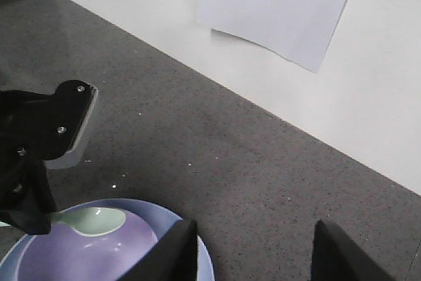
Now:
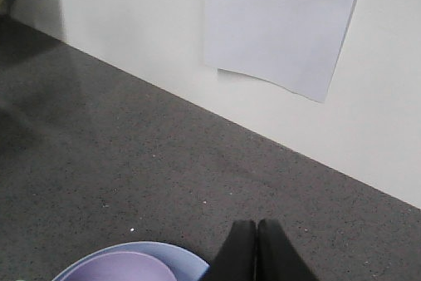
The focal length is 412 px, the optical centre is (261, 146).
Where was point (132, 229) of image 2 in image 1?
[114, 186]
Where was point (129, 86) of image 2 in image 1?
[118, 40]
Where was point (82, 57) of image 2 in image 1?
[69, 6]
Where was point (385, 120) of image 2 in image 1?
[378, 94]
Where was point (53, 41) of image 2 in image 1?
out of view
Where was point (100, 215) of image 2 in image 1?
[82, 170]
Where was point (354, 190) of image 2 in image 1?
[339, 163]
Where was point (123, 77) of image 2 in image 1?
[111, 31]
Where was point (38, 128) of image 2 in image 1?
[20, 76]
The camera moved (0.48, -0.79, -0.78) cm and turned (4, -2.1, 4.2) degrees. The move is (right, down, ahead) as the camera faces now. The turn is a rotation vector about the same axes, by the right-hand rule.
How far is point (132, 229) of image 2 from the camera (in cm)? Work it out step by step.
Same point in image 1: (114, 186)
Lens distortion: small
With the camera's turn undone = (114, 186) rotated by (-4, 2.1, -4.2) degrees = (134, 225)
Disparity in y = 225 - 229 = -4 px, too small to triangulate
Depth by eye ≈ 55.1 cm
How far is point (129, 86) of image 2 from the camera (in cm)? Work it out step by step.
Same point in image 1: (118, 40)
Lens distortion: small
With the camera's turn undone = (118, 40) rotated by (-4, 2.1, -4.2) degrees = (131, 81)
Disparity in y = 81 - 86 = -5 px, too small to triangulate
Depth by eye ≈ 79.4 cm
